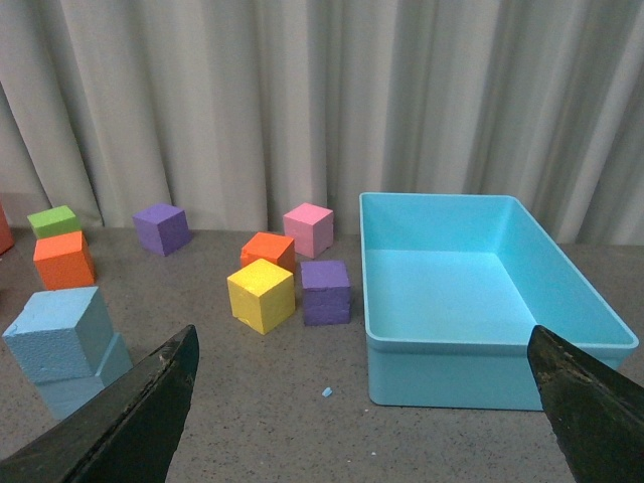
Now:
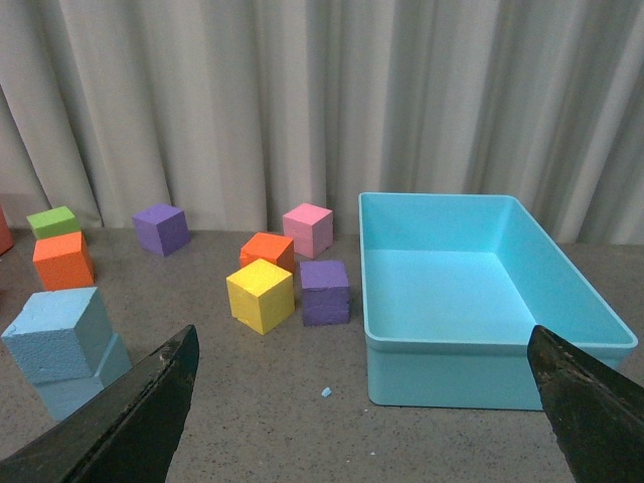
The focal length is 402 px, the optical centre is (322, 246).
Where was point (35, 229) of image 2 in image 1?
[36, 229]
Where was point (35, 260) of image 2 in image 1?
[36, 259]
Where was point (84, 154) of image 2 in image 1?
[84, 153]
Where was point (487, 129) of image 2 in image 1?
[488, 129]
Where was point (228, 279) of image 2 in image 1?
[229, 279]
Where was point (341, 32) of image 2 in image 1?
[342, 32]
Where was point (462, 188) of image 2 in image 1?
[462, 188]
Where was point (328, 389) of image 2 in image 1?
[329, 389]
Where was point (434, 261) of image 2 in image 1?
[434, 261]
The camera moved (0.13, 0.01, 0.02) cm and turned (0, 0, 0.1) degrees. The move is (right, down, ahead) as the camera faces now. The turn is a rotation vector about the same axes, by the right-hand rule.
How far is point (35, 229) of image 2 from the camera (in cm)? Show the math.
In image 1: (36, 229)
Lens distortion: small
Without the rotation = (36, 229) rotated by (0, 0, -0.1) degrees = (36, 229)
Disparity in x = 36 - 35 = 1 px, too small to triangulate
Depth ≈ 62.5 cm
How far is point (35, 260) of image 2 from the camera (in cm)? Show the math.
In image 1: (36, 259)
Lens distortion: small
Without the rotation = (36, 259) rotated by (0, 0, -0.1) degrees = (36, 259)
Disparity in x = 36 - 35 = 1 px, too small to triangulate
Depth ≈ 54.2 cm
